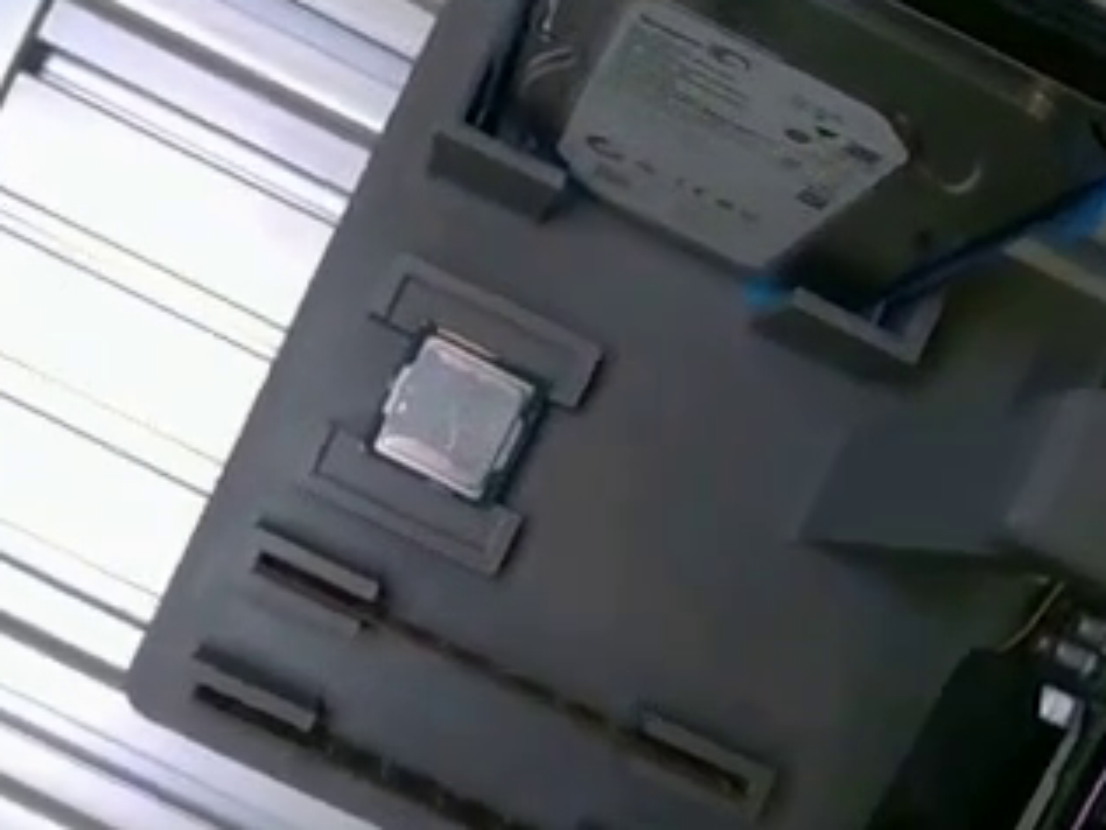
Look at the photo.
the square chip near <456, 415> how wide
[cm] roughly 3.4 cm
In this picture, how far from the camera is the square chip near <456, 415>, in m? Roughly 0.345 m.
